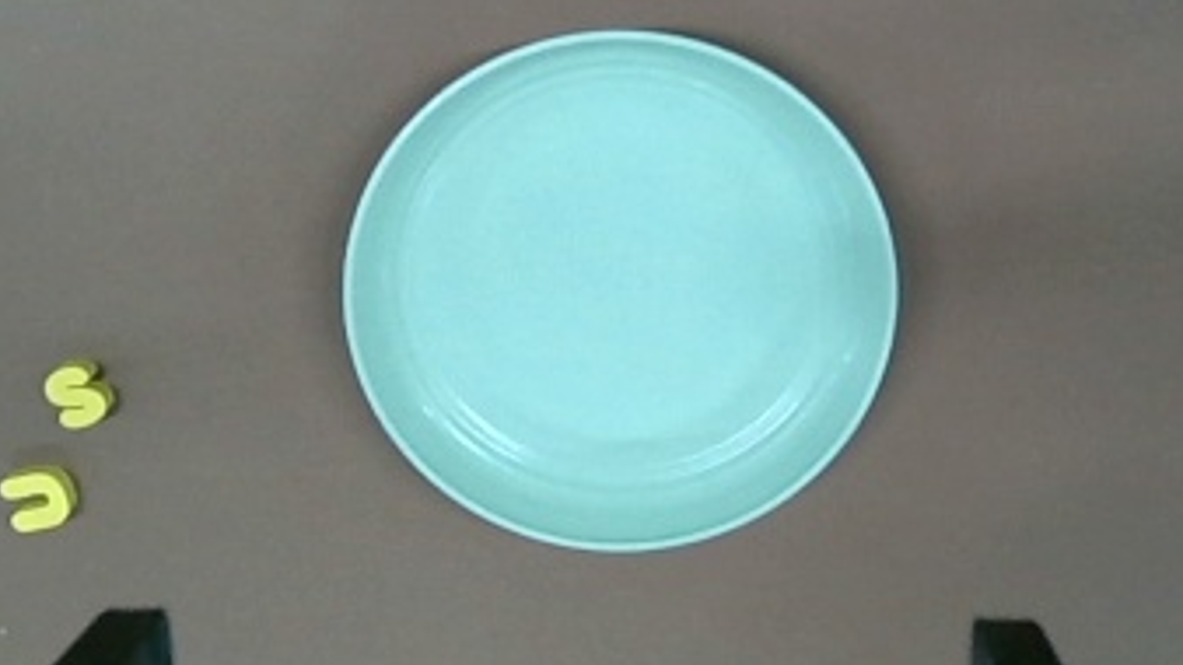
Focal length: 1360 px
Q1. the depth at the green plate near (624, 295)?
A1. 50.8 cm.

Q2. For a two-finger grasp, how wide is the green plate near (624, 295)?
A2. About 19.9 cm across.

